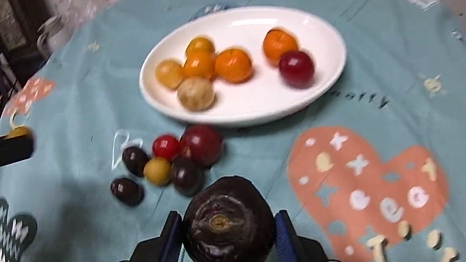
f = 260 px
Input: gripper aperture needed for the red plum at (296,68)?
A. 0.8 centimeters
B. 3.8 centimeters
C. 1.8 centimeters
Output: B
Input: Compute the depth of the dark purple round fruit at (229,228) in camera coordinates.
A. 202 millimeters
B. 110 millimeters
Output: B
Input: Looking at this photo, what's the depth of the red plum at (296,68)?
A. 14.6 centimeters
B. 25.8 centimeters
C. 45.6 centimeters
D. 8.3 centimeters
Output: B
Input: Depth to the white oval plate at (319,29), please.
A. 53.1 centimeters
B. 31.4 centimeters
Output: B
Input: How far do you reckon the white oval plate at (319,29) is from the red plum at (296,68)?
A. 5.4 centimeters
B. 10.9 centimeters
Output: B
